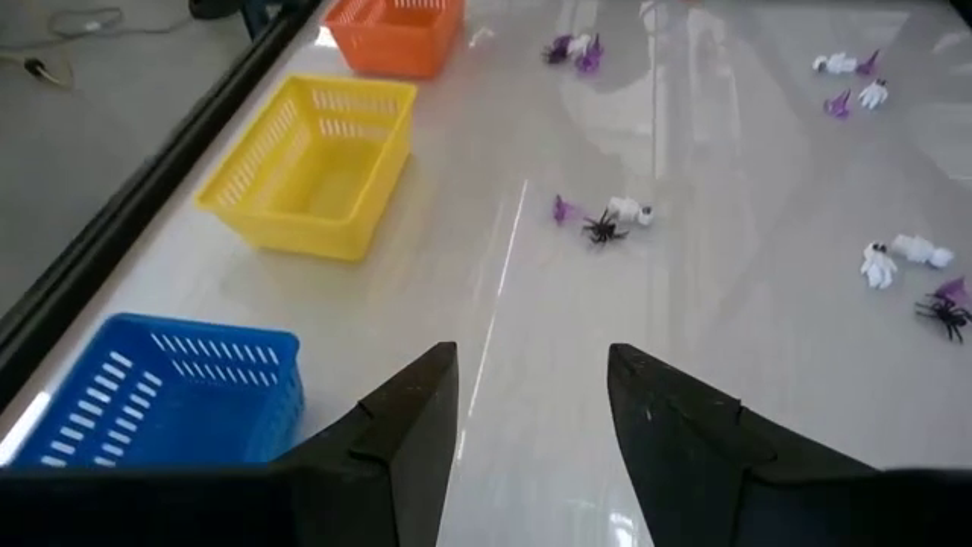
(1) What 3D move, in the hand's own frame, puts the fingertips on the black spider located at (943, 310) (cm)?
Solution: Move 28.6 cm right, 7.3 cm down and 19.6 cm forward.
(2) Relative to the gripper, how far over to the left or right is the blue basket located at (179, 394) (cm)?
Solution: Best guess: 20.3 cm left.
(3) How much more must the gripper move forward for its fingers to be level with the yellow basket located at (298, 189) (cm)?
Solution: Still 30.5 cm.
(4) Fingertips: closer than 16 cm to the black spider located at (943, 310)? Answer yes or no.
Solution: no
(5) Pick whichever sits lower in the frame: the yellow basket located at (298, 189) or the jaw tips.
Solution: The jaw tips are lower in the frame.
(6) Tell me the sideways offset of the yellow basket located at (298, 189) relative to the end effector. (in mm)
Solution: From here, 169 mm left.
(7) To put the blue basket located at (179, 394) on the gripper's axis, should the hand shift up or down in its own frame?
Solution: In the end effector's frame, the vertical direction toward the blue basket located at (179, 394) is down.
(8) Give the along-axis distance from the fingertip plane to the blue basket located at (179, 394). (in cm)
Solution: Estimated 16.1 cm.
